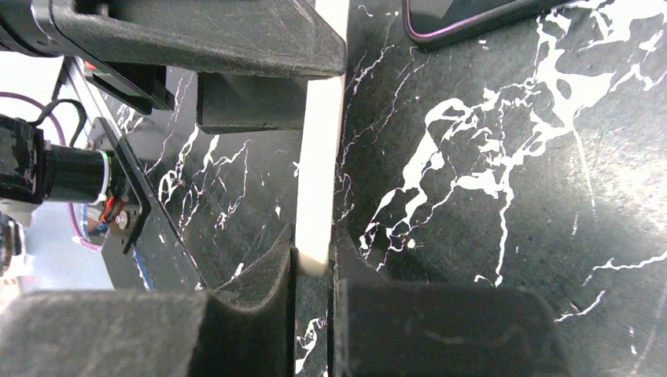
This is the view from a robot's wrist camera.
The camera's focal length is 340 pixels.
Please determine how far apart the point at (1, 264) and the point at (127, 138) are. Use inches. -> approximately 18.9 in
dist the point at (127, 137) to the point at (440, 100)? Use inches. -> approximately 14.6 in
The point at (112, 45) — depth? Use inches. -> approximately 3.9 in
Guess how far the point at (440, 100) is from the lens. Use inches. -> approximately 6.7 in
